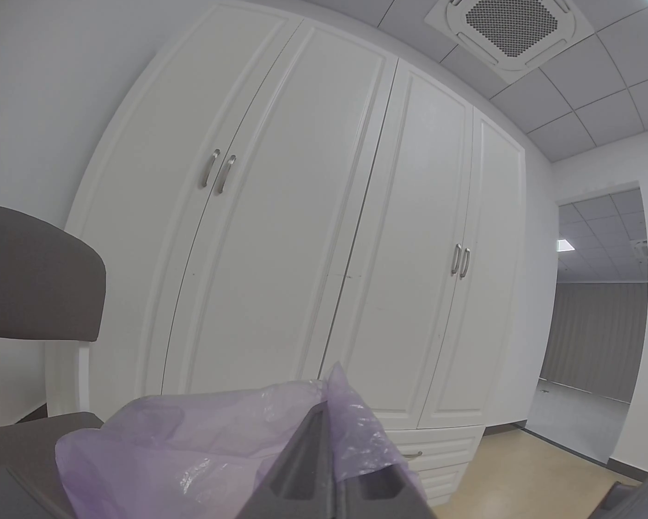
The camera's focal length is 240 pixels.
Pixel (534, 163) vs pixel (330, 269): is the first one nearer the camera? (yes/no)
No.
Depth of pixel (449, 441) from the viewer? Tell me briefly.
68.9 centimeters from the camera.
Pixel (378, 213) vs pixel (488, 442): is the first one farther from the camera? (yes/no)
No.
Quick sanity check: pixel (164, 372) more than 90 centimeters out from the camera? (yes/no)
No.
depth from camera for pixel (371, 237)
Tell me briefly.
Roughly 67.7 centimeters.
